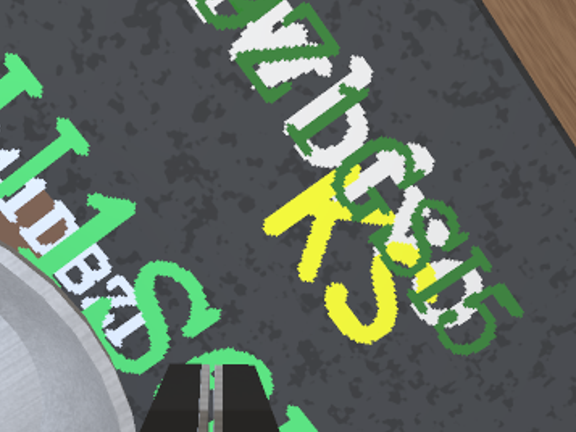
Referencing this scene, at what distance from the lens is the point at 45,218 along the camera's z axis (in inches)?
7.30

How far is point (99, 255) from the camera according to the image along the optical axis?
0.188 m

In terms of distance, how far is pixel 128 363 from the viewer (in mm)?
196

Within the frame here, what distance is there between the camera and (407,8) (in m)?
0.180

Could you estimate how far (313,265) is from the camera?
0.632ft

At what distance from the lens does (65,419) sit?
7.45 inches

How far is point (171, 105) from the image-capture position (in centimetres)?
18.1

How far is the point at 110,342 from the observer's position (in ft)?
0.637

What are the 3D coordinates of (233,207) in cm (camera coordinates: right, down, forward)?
(-1.3, -0.2, 18.8)

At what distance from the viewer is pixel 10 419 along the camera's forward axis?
193 millimetres

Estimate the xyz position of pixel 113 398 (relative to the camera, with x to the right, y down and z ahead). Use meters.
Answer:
(-0.035, 0.036, 0.158)
